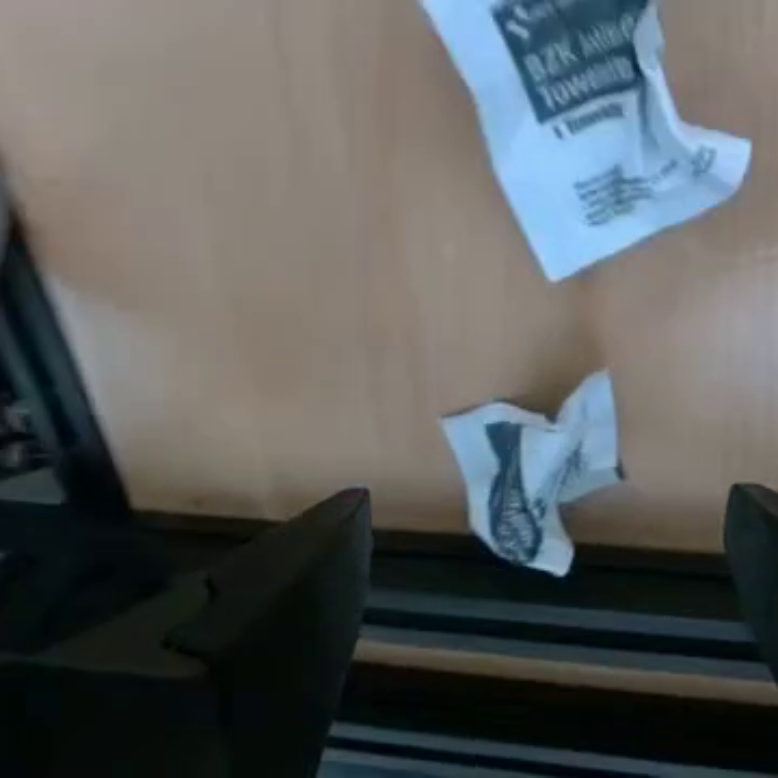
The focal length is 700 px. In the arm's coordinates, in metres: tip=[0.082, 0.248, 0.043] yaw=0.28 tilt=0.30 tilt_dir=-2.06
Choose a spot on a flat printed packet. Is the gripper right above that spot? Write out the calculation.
Flat printed packet: at (588, 130)
Going straight down, the gripper lands at: (575, 368)
Error right in the image: about -0.002 m
Error up in the image: about 0.048 m
Image right, in the arm's axes = (cos(yaw), sin(yaw)) = (cos(0.28), sin(0.28)) = (0.961, 0.276)
Image up, in the arm's axes = (-sin(yaw), cos(yaw)) = (-0.276, 0.961)
Move = error right * image right + error up * image up = -0.002 * (0.961, 0.276) + 0.048 * (-0.276, 0.961) = (-0.015, 0.046) m
New position = tip + move = (0.082, 0.248) + (-0.015, 0.046) = (0.067, 0.294) m
Distance to move = sqrt((-0.015)^2 + 0.046^2) = 0.048 m
Lined up (within 0.02 m)? 0.048 >= 0.02, so no
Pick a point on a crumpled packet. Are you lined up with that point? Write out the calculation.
Crumpled packet: at (532, 480)
Going straight down, the gripper lands at: (575, 368)
Error right in the image: about -0.008 m
Error up in the image: about -0.027 m
Image right, in the arm's axes = (cos(yaw), sin(yaw)) = (cos(0.28), sin(0.28)) = (0.961, 0.276)
Image up, in the arm's axes = (-sin(yaw), cos(yaw)) = (-0.276, 0.961)
Move = error right * image right + error up * image up = -0.008 * (0.961, 0.276) + (-0.027) * (-0.276, 0.961) = (0.000, -0.028) m
New position = tip + move = (0.082, 0.248) + (0.000, -0.028) = (0.082, 0.220) m
Distance to move = sqrt(0.000^2 + (-0.028)^2) = 0.028 m
Lined up (within 0.02 m)? 0.028 >= 0.02, so no
